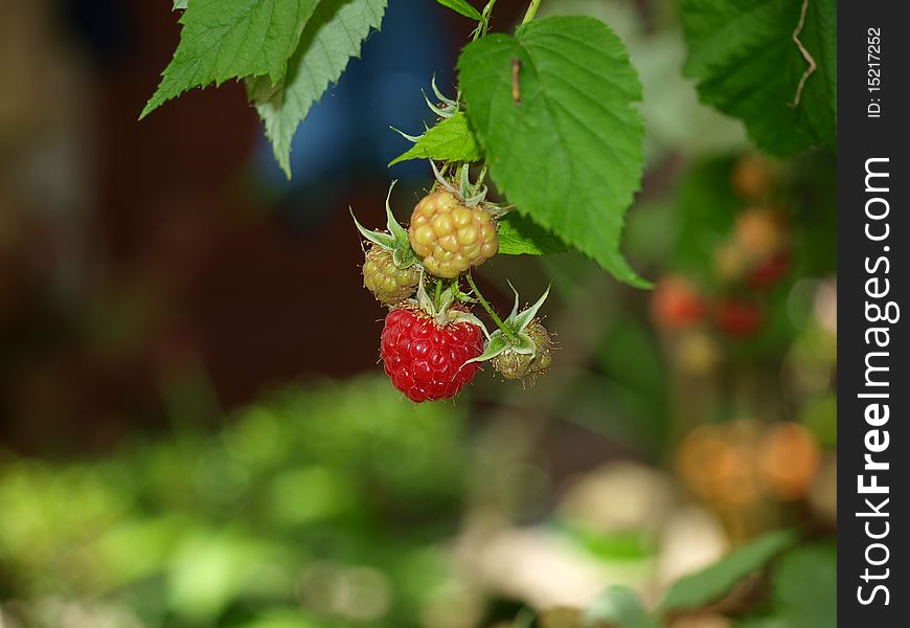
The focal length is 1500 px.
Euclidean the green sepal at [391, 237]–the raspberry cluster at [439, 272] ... 1.9 centimeters.
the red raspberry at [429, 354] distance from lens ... 29.7 centimeters.
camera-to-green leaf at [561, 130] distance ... 26.6 centimeters.
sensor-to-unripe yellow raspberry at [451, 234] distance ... 27.3 centimeters.
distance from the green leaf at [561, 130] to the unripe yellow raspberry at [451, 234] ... 2.8 centimeters.
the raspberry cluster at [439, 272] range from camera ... 27.9 centimeters.
